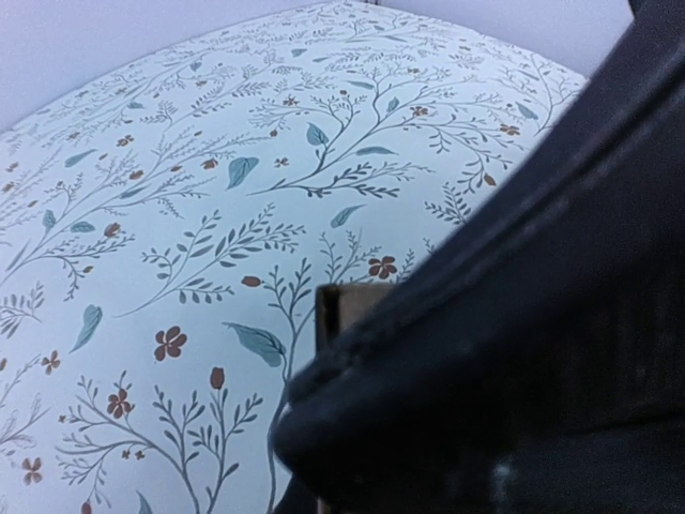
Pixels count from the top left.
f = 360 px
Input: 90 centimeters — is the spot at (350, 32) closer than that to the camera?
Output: yes
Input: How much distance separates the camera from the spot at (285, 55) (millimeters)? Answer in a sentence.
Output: The depth of the spot at (285, 55) is 366 millimeters.
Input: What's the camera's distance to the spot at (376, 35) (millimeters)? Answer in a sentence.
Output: Seen from the camera, the spot at (376, 35) lies at a depth of 412 millimeters.
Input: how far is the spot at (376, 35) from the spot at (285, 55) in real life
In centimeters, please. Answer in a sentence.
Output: The distance of the spot at (285, 55) from the spot at (376, 35) is about 13.1 centimeters.
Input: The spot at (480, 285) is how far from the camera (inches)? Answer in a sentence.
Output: Looking through the camera, the spot at (480, 285) is about 1.0 inches away.
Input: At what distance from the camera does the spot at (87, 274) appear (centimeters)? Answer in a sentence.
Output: Seen from the camera, the spot at (87, 274) lies at a depth of 17.0 centimeters.
